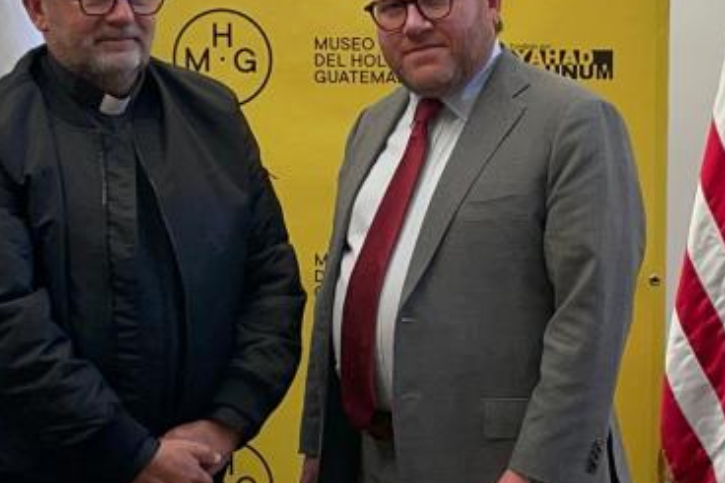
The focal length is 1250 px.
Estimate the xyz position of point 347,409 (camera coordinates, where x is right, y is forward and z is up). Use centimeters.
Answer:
(-2, 192, -26)

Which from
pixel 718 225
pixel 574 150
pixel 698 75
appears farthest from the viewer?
pixel 698 75

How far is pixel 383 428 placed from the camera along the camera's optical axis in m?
1.90

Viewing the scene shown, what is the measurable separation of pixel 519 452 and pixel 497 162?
1.34 feet

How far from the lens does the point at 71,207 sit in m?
1.80

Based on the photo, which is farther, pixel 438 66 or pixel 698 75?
pixel 698 75

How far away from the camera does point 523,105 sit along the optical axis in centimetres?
181

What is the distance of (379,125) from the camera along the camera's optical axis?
2.04m

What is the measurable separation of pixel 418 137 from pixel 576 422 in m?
0.50

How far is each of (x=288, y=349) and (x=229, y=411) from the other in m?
0.14

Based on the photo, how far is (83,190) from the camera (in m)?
1.82

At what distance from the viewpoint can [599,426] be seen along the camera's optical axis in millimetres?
1747

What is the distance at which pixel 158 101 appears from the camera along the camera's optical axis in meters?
1.95

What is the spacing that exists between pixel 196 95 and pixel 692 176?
1.38 m

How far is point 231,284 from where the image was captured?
1.92 meters

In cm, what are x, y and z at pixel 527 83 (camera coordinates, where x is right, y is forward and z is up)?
(24, 184, 23)

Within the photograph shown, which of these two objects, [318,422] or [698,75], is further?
[698,75]

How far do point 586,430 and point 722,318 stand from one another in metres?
0.76

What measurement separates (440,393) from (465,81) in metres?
0.47

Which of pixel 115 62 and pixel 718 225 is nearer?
pixel 115 62

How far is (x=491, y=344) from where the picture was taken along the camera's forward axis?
5.83 ft

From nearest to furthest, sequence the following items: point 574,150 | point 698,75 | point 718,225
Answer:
point 574,150
point 718,225
point 698,75

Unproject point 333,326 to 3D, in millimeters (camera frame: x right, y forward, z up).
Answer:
(-45, 1967, -133)
